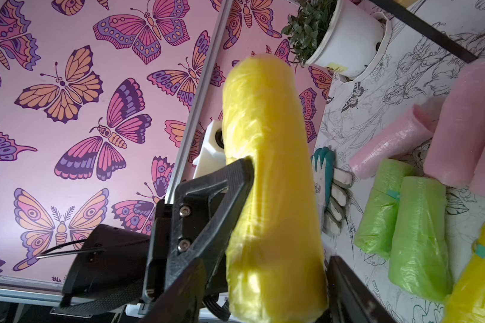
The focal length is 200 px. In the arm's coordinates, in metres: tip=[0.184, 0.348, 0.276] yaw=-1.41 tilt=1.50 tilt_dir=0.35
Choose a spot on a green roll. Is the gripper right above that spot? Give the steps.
Green roll: at (420, 272)
Where the gripper would land: (266, 269)
Gap right in the image ≈ -0.076 m (measured in the arm's xy plane; from this camera angle, the point appears right of the landing spot)
Gap up in the image ≈ 0.065 m
Image right, in the arm's axes = (cos(yaw), sin(yaw)) = (cos(-1.41), sin(-1.41)) = (0.160, -0.987)
Image up, in the arm's axes = (-sin(yaw), cos(yaw)) = (0.987, 0.160)
Move = gap right × image right + gap up × image up = -0.076 × (0.160, -0.987) + 0.065 × (0.987, 0.160) = (0.052, 0.085) m
New position = tip + move = (0.184, 0.348) + (0.052, 0.085) = (0.236, 0.433) m
Distance to move = √(0.052² + 0.085²) = 0.100 m
Lined up (within 0.02 m)? 0.100 ≥ 0.02, so no
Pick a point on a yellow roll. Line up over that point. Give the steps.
Yellow roll: at (275, 253)
Where the gripper would land: (266, 269)
Gap right in the image ≈ 0.015 m
Gap up in the image ≈ -0.001 m
Image right, in the arm's axes = (cos(yaw), sin(yaw)) = (cos(-1.41), sin(-1.41)) = (0.160, -0.987)
Image up, in the arm's axes = (-sin(yaw), cos(yaw)) = (0.987, 0.160)
Move = gap right × image right + gap up × image up = 0.015 × (0.160, -0.987) + (-0.001) × (0.987, 0.160) = (0.001, -0.015) m
New position = tip + move = (0.184, 0.348) + (0.001, -0.015) = (0.185, 0.333) m
Distance to move = √(0.001² + (-0.015)²) = 0.015 m
Lined up to begin with (within 0.02 m)? 0.015 < 0.02, so yes
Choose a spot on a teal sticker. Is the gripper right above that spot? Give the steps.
Teal sticker: at (481, 250)
Where the gripper would land: (266, 269)
Gap right in the image ≈ -0.008 m (measured in the arm's xy plane; from this camera angle, the point appears right of the landing spot)
Gap up in the image ≈ 0.057 m
Image right, in the arm's axes = (cos(yaw), sin(yaw)) = (cos(-1.41), sin(-1.41)) = (0.160, -0.987)
Image up, in the arm's axes = (-sin(yaw), cos(yaw)) = (0.987, 0.160)
Move = gap right × image right + gap up × image up = -0.008 × (0.160, -0.987) + 0.057 × (0.987, 0.160) = (0.055, 0.017) m
New position = tip + move = (0.184, 0.348) + (0.055, 0.017) = (0.239, 0.365) m
Distance to move = √(0.055² + 0.017²) = 0.058 m
Lined up (within 0.02 m)? 0.058 ≥ 0.02, so no
